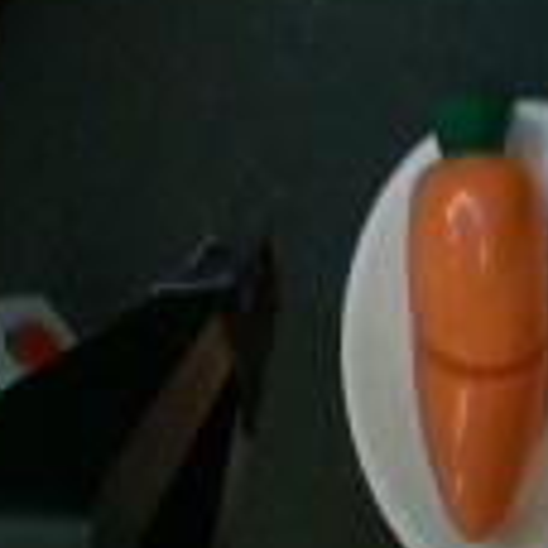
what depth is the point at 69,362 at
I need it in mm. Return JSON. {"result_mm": 101}
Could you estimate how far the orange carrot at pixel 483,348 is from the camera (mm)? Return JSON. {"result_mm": 225}
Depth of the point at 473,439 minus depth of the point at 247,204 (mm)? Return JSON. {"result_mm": -70}
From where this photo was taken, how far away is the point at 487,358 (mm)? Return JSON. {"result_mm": 225}
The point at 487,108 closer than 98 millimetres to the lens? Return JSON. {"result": false}
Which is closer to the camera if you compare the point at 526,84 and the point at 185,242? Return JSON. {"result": "point at 526,84"}
